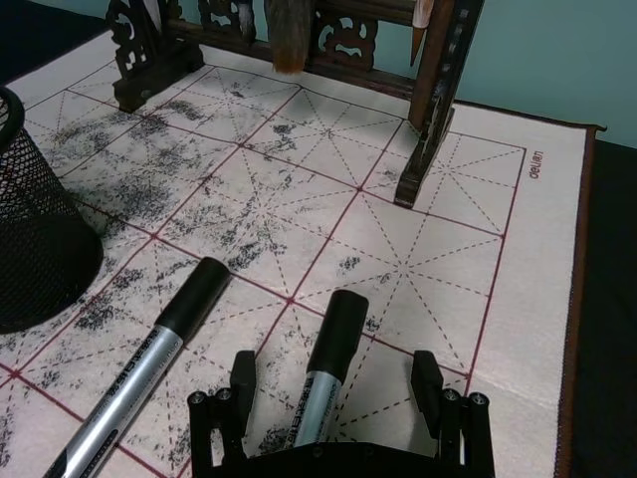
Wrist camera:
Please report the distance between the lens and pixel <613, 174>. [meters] 0.284 metres.
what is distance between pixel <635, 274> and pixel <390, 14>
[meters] 0.211 metres.
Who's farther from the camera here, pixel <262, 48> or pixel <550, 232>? Pixel <262, 48>.
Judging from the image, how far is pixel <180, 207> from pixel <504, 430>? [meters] 0.227 metres.
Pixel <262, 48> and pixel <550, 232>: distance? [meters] 0.238 metres.
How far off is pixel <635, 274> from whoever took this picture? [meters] 0.228 metres.
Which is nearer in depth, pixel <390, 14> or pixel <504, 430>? Pixel <504, 430>.
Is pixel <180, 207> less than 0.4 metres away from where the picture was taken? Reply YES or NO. YES.
